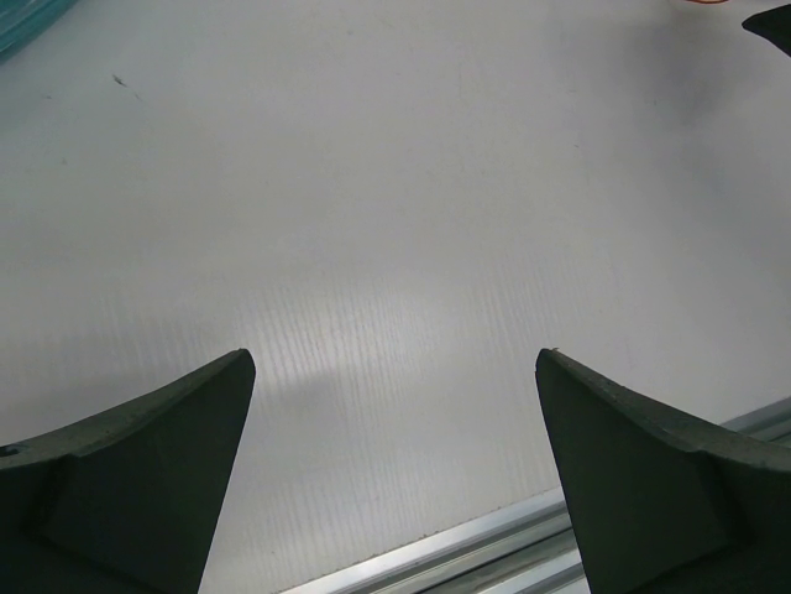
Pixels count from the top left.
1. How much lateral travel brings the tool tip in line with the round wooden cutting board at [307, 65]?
not visible
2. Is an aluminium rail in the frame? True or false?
true
